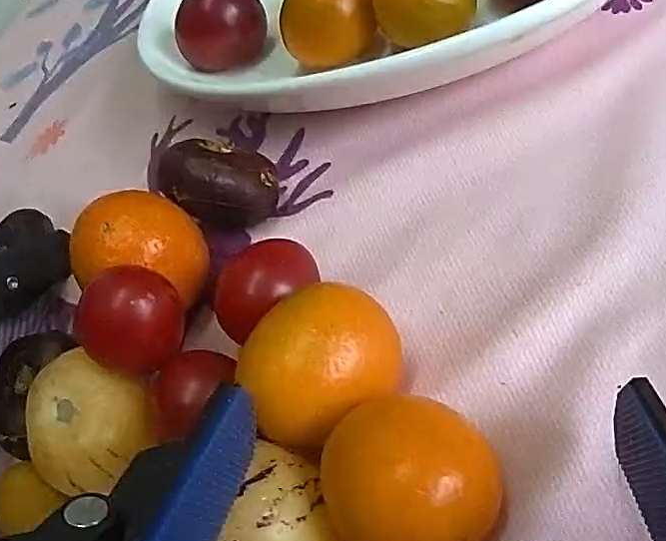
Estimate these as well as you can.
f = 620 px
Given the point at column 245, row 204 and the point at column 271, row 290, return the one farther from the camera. point at column 245, row 204
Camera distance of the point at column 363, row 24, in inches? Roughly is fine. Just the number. 8
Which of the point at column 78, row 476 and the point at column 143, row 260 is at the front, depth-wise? point at column 78, row 476
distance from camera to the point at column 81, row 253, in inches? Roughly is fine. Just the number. 7
